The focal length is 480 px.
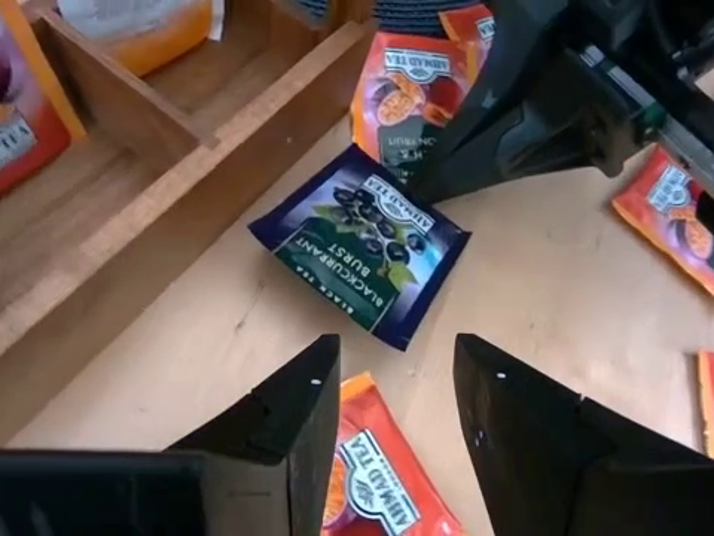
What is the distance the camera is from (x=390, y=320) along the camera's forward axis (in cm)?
17.5

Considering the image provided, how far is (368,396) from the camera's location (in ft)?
0.544

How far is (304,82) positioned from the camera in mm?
154

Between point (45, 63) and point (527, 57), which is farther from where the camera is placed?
point (527, 57)

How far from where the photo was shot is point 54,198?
0.159 m

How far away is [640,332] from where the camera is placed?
211 millimetres

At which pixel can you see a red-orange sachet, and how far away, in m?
[357, 477], 0.154 m

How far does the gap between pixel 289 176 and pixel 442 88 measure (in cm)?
9.1

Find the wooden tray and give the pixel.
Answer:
(143, 179)

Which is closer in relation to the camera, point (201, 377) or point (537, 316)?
point (201, 377)

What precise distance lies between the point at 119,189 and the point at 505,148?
139 millimetres

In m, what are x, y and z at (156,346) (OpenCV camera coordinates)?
(-0.066, 0.026, 0.156)

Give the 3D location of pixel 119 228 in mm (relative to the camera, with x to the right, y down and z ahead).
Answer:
(-60, -10, 119)

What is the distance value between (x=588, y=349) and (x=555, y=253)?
4.3cm

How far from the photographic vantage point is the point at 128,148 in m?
0.168

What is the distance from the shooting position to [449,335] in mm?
187

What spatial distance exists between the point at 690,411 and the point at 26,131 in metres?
0.269

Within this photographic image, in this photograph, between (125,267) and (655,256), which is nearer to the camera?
(125,267)

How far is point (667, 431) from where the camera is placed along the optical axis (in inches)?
7.71
